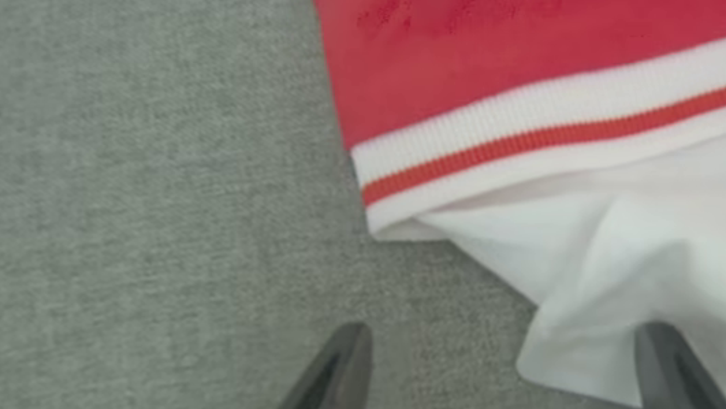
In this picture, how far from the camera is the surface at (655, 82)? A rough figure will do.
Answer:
100 mm
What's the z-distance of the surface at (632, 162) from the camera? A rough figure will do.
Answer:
96 mm
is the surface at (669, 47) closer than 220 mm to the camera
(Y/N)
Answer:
Y
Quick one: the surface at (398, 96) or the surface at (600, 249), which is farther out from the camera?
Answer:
the surface at (398, 96)
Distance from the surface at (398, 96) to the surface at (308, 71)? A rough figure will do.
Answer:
25 mm
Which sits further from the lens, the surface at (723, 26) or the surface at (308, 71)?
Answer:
the surface at (308, 71)
